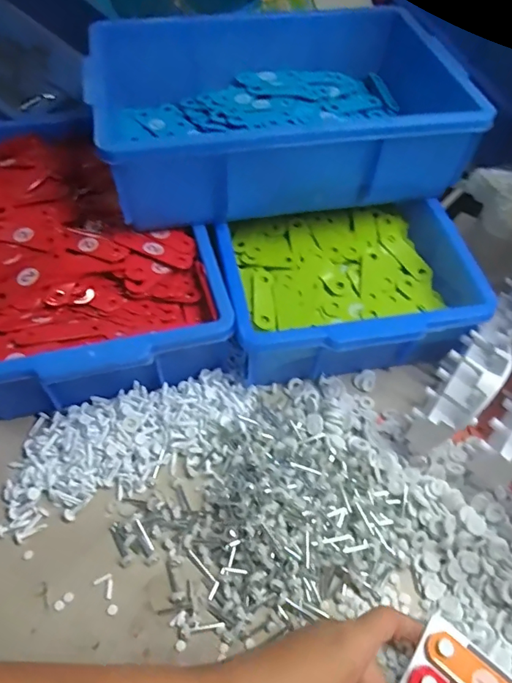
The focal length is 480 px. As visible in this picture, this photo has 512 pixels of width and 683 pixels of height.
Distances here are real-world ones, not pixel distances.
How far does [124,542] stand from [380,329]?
0.283m

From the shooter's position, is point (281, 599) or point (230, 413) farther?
point (230, 413)

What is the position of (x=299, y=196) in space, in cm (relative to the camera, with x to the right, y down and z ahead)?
(4.3, -14.5, 48.2)

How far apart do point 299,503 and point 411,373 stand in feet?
0.662

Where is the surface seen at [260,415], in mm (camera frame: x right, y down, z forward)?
(4, 71, 454)

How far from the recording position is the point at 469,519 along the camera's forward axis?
384mm

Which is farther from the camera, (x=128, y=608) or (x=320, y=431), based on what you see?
(x=320, y=431)

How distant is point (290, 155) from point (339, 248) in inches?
5.38

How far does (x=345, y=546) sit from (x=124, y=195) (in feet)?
1.180

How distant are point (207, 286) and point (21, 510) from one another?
251 mm

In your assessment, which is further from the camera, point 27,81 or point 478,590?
point 27,81

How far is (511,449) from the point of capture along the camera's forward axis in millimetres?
366

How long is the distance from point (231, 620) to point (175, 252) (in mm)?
328

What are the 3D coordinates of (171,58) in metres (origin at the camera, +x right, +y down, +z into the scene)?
(-0.098, -0.330, 0.567)

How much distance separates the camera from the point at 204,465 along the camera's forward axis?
0.431 metres

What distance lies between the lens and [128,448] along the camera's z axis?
430mm

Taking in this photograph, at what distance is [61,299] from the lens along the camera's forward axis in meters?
0.448

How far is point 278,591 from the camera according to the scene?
0.365 meters

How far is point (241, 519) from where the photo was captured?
0.384m

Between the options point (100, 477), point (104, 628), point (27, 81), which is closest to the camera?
point (104, 628)

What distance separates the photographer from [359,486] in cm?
41.3

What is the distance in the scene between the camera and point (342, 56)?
0.612 metres

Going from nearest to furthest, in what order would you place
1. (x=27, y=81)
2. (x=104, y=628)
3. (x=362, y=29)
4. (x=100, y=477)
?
(x=104, y=628) < (x=100, y=477) < (x=362, y=29) < (x=27, y=81)
